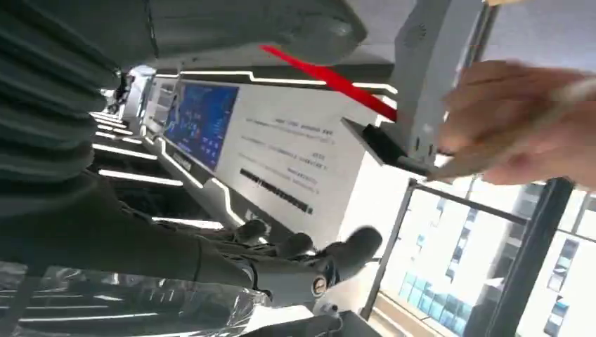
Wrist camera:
* **lens-to-pixel x=420, y=104 distance:** 3.8 feet
* **range to pixel x=530, y=243:** 9.0 feet
* **front-most of pixel x=533, y=245, pixel x=430, y=161:** Pixel x=430, y=161
